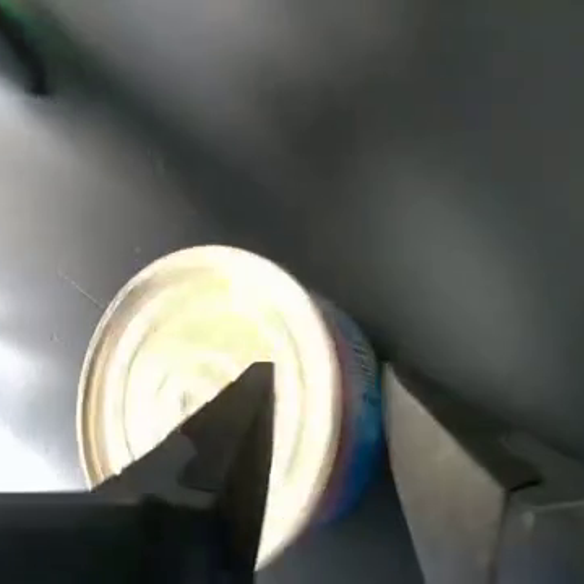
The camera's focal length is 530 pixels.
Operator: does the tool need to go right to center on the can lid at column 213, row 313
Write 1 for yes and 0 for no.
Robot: 0
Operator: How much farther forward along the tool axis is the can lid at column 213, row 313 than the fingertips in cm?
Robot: Close to 3.7 cm.
